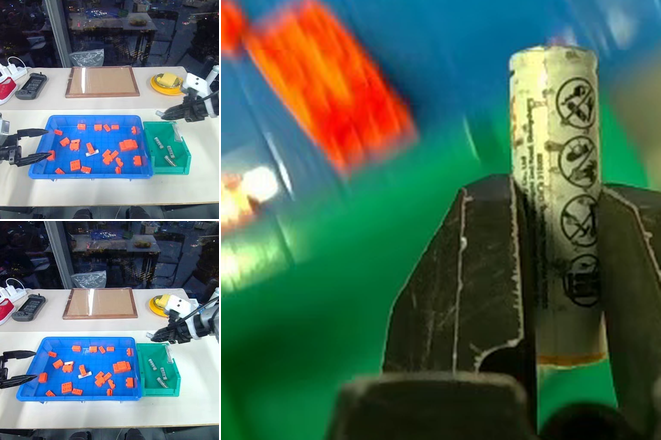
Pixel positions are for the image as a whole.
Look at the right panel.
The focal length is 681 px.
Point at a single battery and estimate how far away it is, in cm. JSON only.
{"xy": [555, 189], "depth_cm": 10.1}
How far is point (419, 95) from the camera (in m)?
0.256
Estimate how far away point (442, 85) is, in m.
0.257
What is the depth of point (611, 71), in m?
0.210
